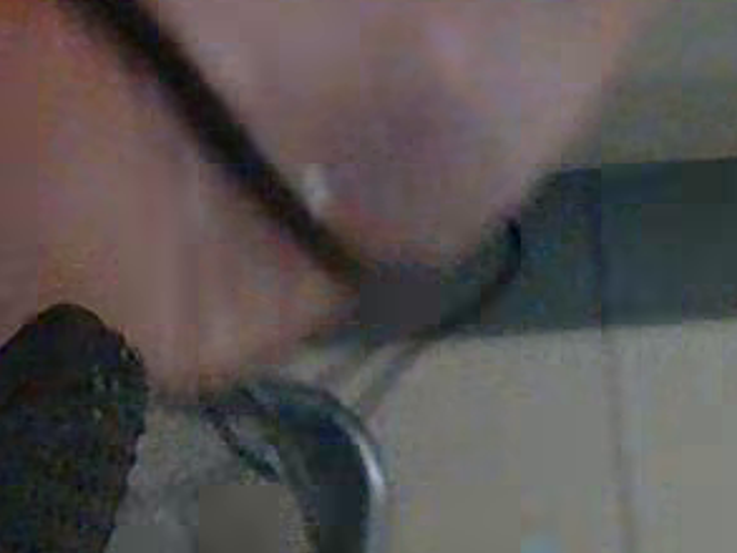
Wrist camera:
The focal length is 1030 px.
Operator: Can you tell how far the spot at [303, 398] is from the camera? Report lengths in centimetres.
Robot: Approximately 62.1 cm.
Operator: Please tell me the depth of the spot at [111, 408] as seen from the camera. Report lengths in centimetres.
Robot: Its depth is about 9.6 cm.
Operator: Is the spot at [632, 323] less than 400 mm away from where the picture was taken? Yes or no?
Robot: No
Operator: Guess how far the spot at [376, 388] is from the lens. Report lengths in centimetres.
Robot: 63.4 cm or so.
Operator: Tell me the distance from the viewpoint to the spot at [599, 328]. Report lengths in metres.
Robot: Estimated at 0.636 m.
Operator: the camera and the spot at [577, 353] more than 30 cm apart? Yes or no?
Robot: Yes
